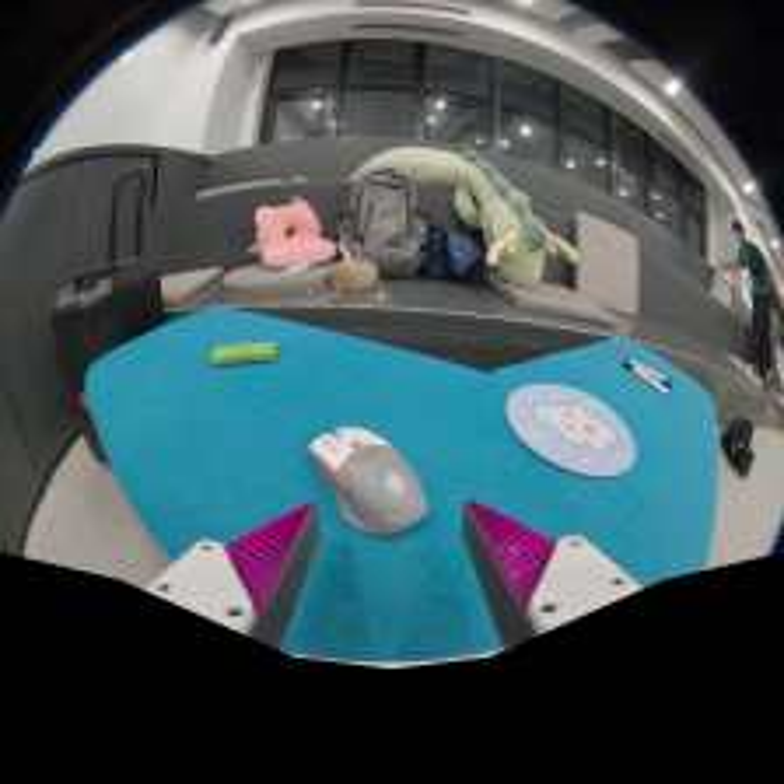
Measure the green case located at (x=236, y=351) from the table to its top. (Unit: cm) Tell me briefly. The green case located at (x=236, y=351) stands 2.5 centimetres high.
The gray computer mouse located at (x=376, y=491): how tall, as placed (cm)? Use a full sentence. In this pose, the height of the gray computer mouse located at (x=376, y=491) is 3.6 centimetres.
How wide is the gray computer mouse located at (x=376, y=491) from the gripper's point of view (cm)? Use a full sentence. The physical width of the gray computer mouse located at (x=376, y=491) comes out to 6.0 centimetres.
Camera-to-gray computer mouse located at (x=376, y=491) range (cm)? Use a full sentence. The distance between the lens and the gray computer mouse located at (x=376, y=491) is 22.3 centimetres.
